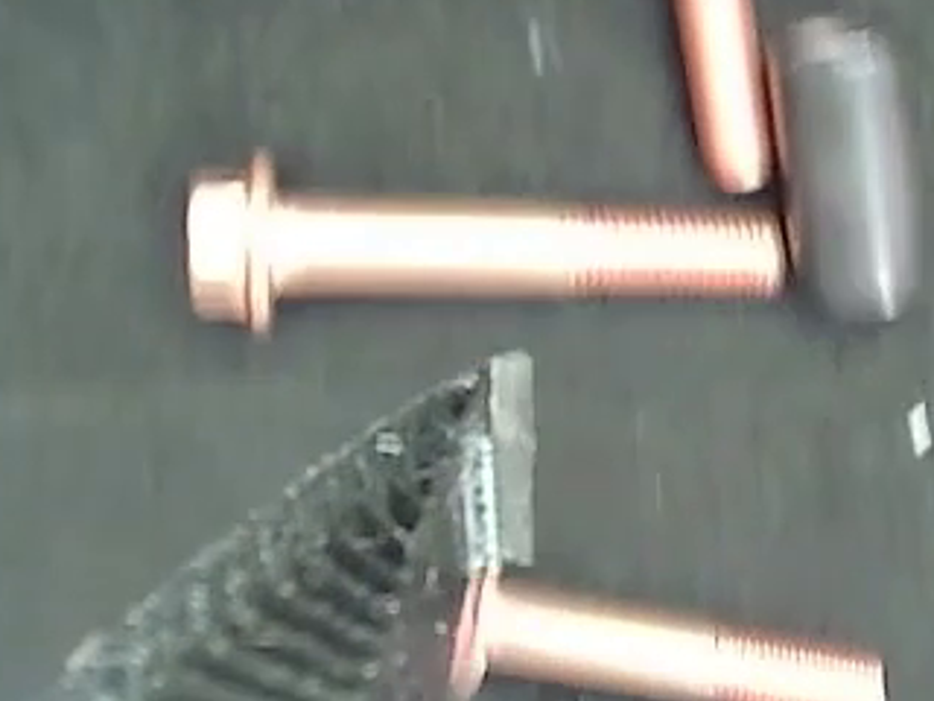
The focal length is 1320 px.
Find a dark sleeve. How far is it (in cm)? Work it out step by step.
Position in the image: (847, 165)
Edges: (831, 19), (864, 324)
Apparent span = √((864 - 831)² + (324 - 19)²) = 307 px
Real span ≈ 3.5 cm
Distance from the camera = focal length × real span / apparent span = 1320 × 3.5 / 307 = 15.0 cm
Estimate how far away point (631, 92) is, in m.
0.15
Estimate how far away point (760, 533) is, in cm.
16.8
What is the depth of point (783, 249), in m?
0.16
